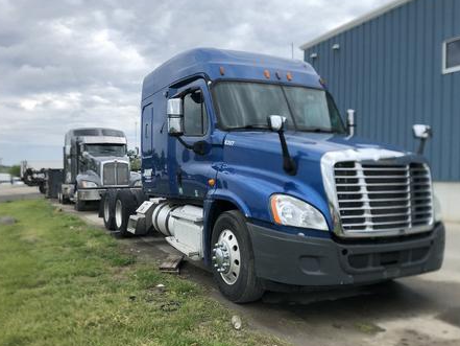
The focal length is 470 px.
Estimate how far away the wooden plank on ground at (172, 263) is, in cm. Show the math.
Endpoints: (160, 264), (182, 264)
Actual span ~ 32.5 cm
Apparent span = 182 - 160 = 22 px
Distance from the camera = focal length * actual span / apparent span = 470 * 32.5 / 22 = 694.3 cm
